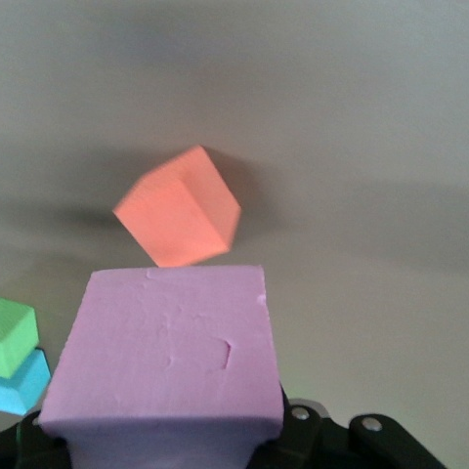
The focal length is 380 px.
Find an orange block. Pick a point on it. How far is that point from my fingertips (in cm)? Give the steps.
Where the fingertips would meet: pixel (183, 373), depth ≈ 16.4 cm
Orange block: pixel (181, 212), depth ≈ 25.2 cm
Ahead = object depth - fingertip depth = 25.2 - 16.4 = 8.8 cm
Right of the fingertips ≈ -0.7 cm
Down from the fingertips ≈ -7.5 cm
Total distance = sqrt(ahead^2 + right^2 + down^2) = sqrt(8.8^2 + (-0.7)^2 + (-7.5)^2) = 11.6 cm
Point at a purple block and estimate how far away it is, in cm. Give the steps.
Position in the image: (165, 383)
Edge pixels: (57, 367), (277, 367)
Apparent span = 277 - 57 = 220 px
Real span ≈ 6.2 cm
Distance = focal length * real span / apparent span = 380 * 6.2 / 220 = 10.7 cm
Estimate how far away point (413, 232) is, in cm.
29.0
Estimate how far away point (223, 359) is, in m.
0.106
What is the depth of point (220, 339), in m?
0.112
